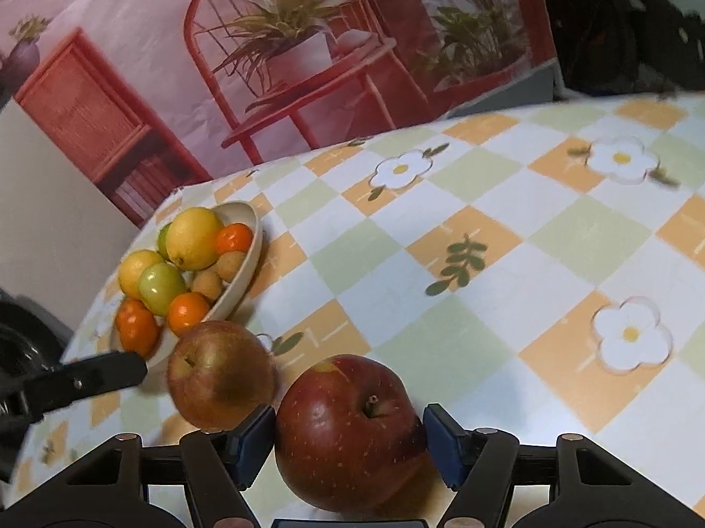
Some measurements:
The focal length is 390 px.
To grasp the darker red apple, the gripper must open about 5.1 centimetres.
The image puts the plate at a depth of 28.8 centimetres.
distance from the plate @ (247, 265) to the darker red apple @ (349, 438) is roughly 20.4 centimetres
